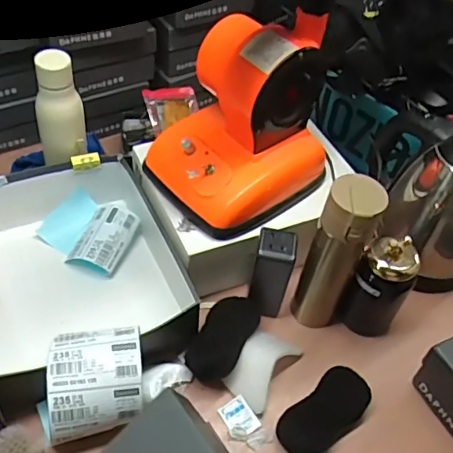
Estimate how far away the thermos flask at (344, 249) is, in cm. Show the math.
Endpoints: (371, 177), (298, 322)
True size ≈ 20.3 cm
Size in pixels = √((371 - 298)² + (322 - 177)²) = 162 px
Focal length ≈ 530 px
Distance = focal length × true size / size in pixels = 530 × 20.3 / 162 = 66.4 cm
